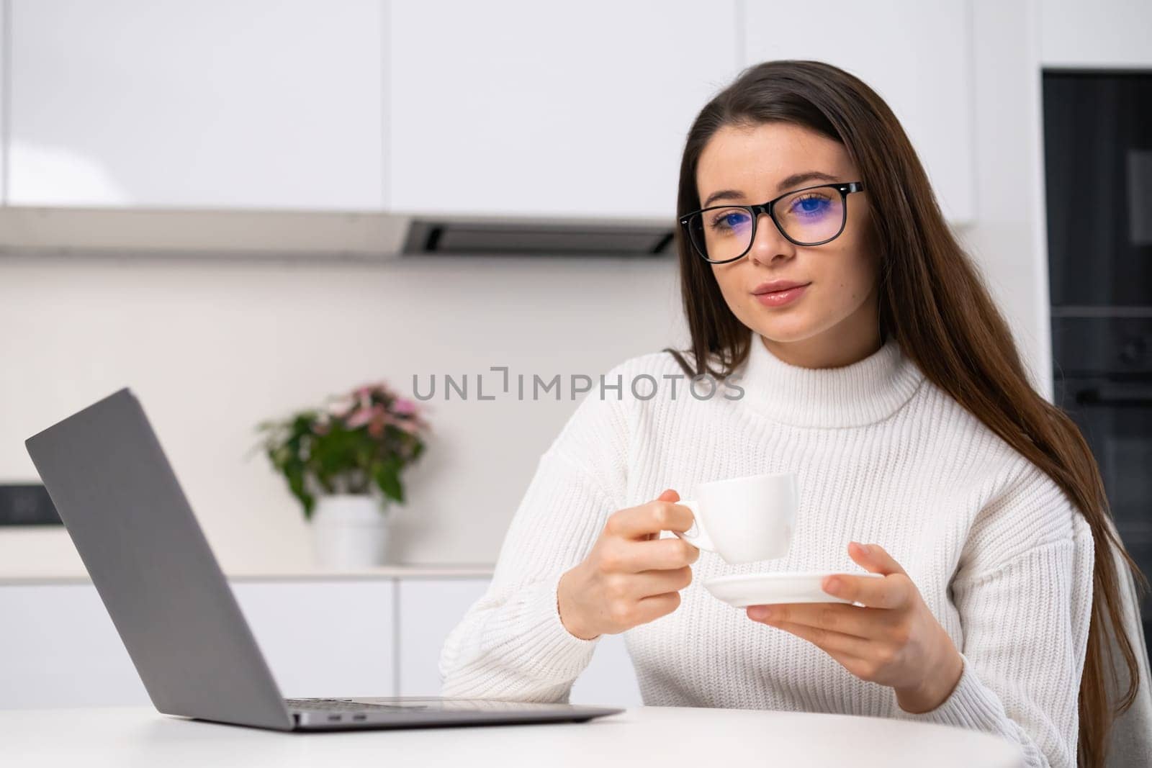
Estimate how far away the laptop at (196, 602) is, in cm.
78.3
